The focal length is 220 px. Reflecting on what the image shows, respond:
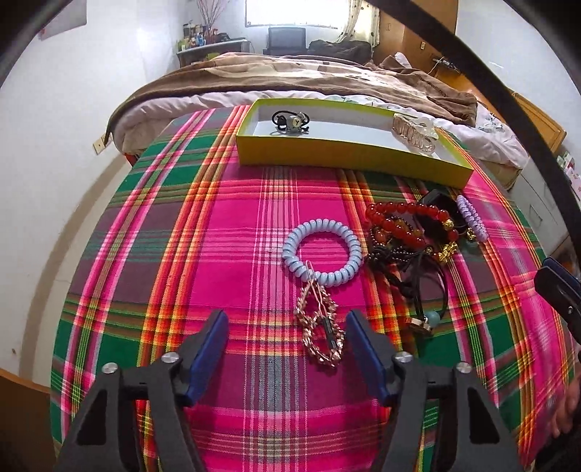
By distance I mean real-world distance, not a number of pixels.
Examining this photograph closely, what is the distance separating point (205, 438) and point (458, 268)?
0.214 m

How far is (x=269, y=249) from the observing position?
0.153 meters

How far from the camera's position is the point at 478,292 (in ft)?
0.435

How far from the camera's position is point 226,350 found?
0.369ft

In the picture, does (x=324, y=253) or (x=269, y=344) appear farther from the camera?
(x=324, y=253)

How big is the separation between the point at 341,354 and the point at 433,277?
0.093m

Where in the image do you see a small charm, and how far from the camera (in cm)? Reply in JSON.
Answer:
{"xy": [290, 121], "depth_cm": 23.8}

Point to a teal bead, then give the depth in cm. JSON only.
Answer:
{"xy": [430, 318], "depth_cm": 11.3}

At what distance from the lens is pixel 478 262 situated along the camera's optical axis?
15.0 cm

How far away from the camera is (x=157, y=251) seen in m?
0.150

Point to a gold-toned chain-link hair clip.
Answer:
[321,326]

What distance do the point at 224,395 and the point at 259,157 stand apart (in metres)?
0.201

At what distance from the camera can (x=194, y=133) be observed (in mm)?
270

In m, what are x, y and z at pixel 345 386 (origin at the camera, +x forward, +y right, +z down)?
(0.102, 0.031, 0.071)

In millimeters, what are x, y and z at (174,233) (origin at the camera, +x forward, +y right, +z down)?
(160, -89, -16)

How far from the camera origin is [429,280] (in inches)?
5.52

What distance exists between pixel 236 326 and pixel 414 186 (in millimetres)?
220

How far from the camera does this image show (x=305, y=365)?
109 mm

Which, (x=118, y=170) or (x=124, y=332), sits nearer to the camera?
(x=124, y=332)

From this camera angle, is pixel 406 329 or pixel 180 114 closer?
pixel 406 329
